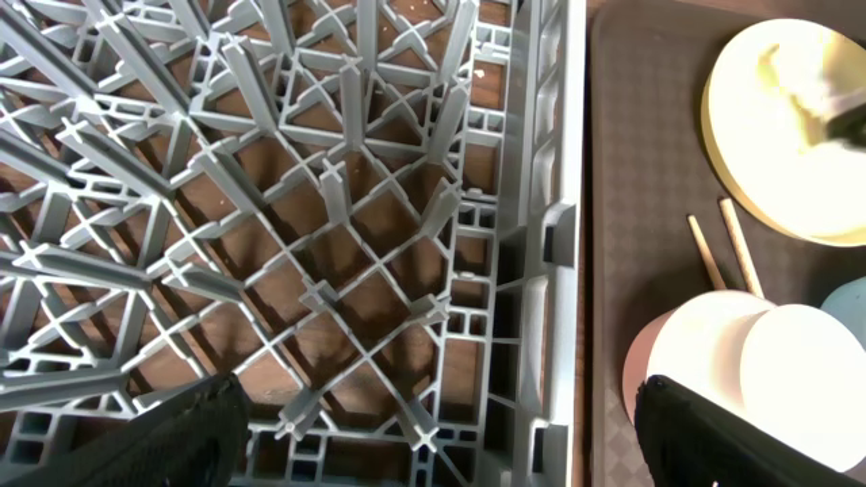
| the light blue bowl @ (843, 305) offset from gripper (L/R) | 27.9 cm right |
| the light blue bowl depth from viewpoint | 29.8 cm |
